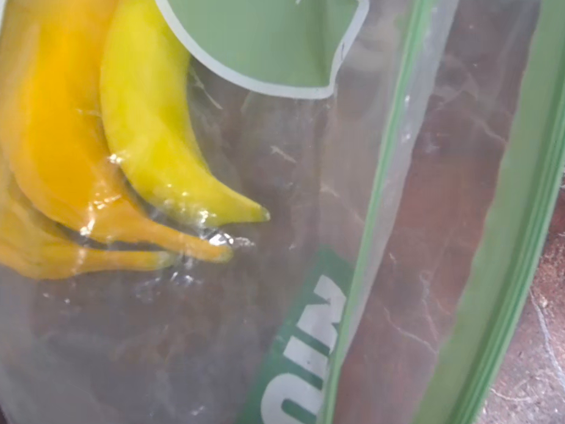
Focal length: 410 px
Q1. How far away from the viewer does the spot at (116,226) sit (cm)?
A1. Close to 15.2 centimeters.

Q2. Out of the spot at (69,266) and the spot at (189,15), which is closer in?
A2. Should be the spot at (189,15).

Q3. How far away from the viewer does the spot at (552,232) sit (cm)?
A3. 15.4 centimeters.

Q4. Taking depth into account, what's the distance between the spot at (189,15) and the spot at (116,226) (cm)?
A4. About 7.1 centimeters, straight-line.

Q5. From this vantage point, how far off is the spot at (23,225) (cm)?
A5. Roughly 15.0 centimeters.

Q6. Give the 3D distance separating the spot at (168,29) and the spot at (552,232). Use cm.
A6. The distance is about 15.9 centimeters.

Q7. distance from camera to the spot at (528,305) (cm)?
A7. Looks like 14.9 centimeters.

